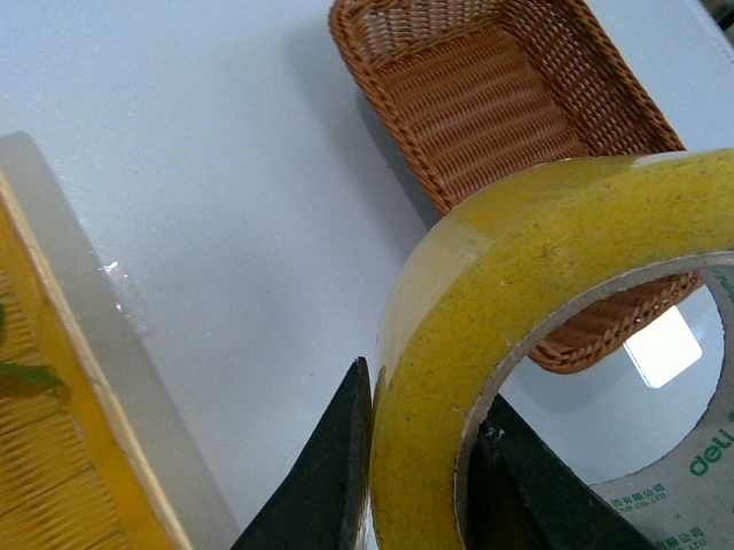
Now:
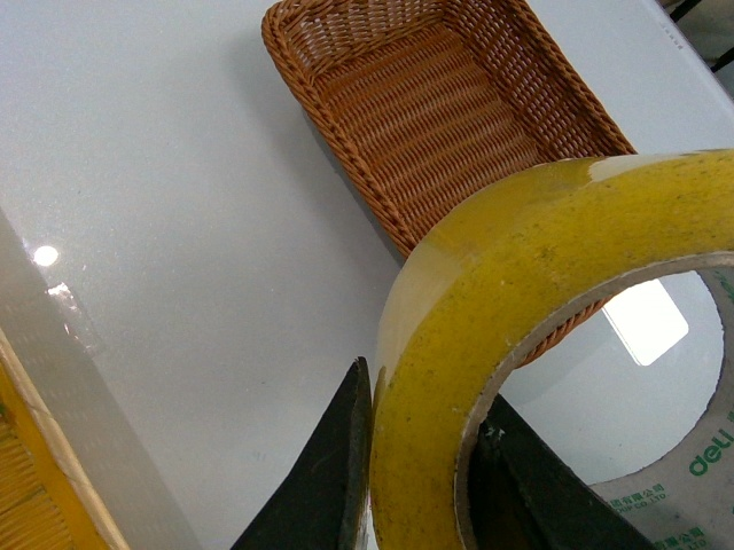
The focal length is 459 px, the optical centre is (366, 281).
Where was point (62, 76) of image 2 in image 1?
[124, 56]
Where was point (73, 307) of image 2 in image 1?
[126, 286]
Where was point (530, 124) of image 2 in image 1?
[584, 130]
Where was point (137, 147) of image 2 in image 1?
[193, 130]
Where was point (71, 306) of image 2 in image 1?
[124, 285]
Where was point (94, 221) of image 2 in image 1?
[149, 201]
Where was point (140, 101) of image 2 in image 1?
[198, 85]
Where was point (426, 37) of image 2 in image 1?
[482, 38]
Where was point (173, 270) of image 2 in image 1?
[226, 255]
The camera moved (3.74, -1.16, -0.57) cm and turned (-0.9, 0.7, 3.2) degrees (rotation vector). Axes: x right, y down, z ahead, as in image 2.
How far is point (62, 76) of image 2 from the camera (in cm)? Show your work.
Match in image 1: (124, 56)
Lens distortion: small
With the camera's turn undone = (124, 56) rotated by (0.9, -0.7, -3.2) degrees = (102, 60)
Shift in x = 102 - 62 = 40 px
Pixels from centre = 102 - 366 = -264 px
Depth = (focal length × move right - pixels from centre × move ahead) / shift = (459 × 3.74 - (-264) × (-0.57)) / 40 = (1716.66 - 150.48) / 40 = 1566.18 / 40 = 39.2 cm
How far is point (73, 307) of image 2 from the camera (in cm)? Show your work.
Match in image 1: (126, 286)
Lens distortion: small
With the camera's turn undone = (126, 286) rotated by (0.9, -0.7, -3.2) degrees = (119, 292)
Shift in x = 119 - 73 = 46 px
Pixels from centre = 119 - 366 = -247 px
Depth = (focal length × move right - pixels from centre × move ahead) / shift = (459 × 3.74 - (-247) × (-0.57)) / 46 = (1716.66 - 140.79) / 46 = 1575.87 / 46 = 34.3 cm
